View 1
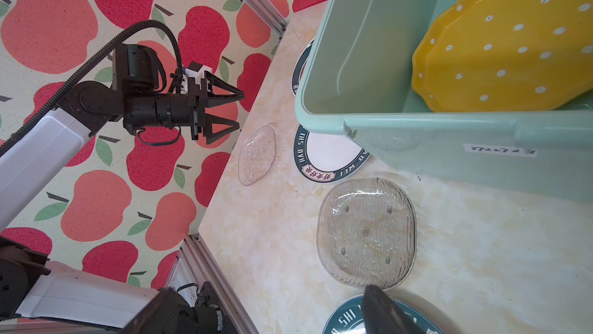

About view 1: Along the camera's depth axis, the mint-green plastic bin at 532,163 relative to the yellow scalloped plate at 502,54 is closer.
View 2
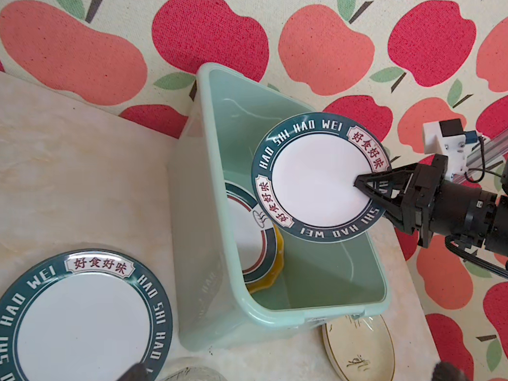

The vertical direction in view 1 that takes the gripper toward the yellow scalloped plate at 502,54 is up.
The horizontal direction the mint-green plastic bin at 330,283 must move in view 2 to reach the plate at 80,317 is left.
